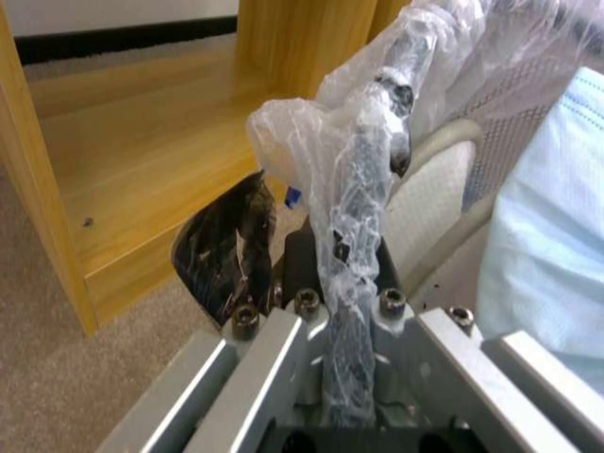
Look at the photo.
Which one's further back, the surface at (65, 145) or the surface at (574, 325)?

the surface at (65, 145)

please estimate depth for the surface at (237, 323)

9.2 centimetres

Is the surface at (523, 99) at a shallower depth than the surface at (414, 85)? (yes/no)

no

